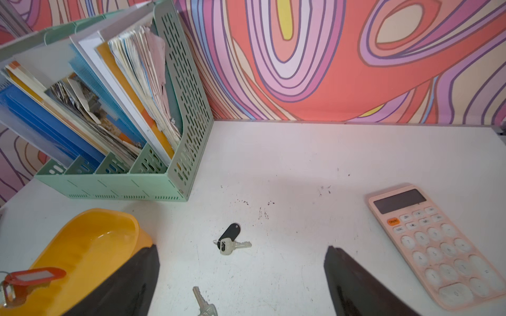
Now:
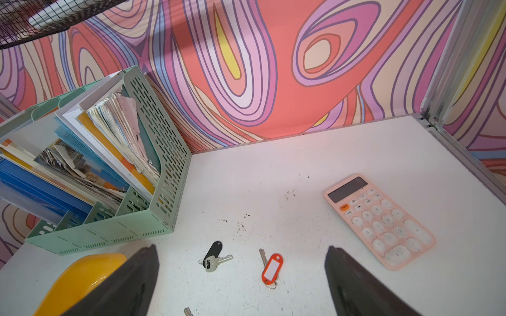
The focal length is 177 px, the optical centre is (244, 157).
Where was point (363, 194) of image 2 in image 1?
[419, 211]
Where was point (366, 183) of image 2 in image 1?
[424, 199]
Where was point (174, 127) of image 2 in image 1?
[201, 85]
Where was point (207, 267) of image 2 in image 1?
[222, 249]
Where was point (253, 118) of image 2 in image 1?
[293, 93]
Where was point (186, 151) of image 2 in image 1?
[209, 116]
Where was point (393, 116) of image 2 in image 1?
[463, 124]
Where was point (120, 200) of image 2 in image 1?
[135, 156]
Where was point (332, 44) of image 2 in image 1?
[426, 13]
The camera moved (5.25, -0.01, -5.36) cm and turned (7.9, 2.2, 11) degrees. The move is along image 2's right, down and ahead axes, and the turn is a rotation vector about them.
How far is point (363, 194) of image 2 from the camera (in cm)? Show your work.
In image 1: (419, 211)
Lens distortion: small
With the camera's turn undone = (419, 211) rotated by (-7.9, -2.2, -11) degrees = (422, 202)
Disparity in x = 422 − 363 = 59 px
Pixels from centre = 422 − 244 = 178 px
Depth = (focal length × move right − pixels from centre × move ahead) ÷ disparity = (177 × 5.25 − 178 × (-5.36)) ÷ 59 = (929.25 − (-954.08)) ÷ 59 = 1883.33 ÷ 59 = 31.9 cm
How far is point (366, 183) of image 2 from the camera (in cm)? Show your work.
In image 1: (424, 199)
Lens distortion: small
With the camera's turn undone = (424, 199) rotated by (-7.9, -2.2, -11) degrees = (422, 189)
Disparity in x = 422 − 366 = 56 px
Pixels from centre = 422 − 244 = 178 px
Depth = (focal length × move right − pixels from centre × move ahead) ÷ disparity = (177 × 5.25 − 178 × (-5.36)) ÷ 56 = (929.25 − (-954.08)) ÷ 56 = 1883.33 ÷ 56 = 33.6 cm
